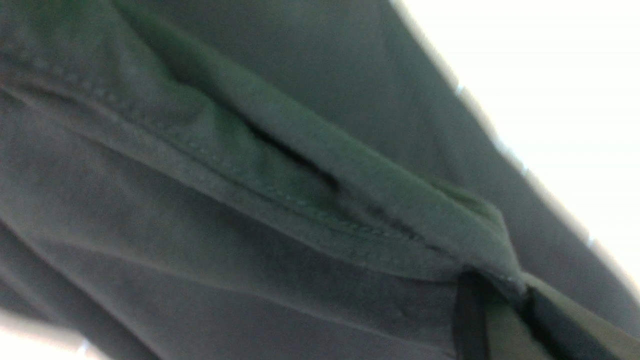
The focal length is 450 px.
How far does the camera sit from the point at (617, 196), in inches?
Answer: about 8.6 inches
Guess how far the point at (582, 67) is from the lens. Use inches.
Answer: about 8.5 inches
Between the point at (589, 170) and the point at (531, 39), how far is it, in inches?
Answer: about 2.7 inches
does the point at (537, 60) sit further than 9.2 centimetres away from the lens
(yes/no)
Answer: yes
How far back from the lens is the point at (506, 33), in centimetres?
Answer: about 21.3 centimetres
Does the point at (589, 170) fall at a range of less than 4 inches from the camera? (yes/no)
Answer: no
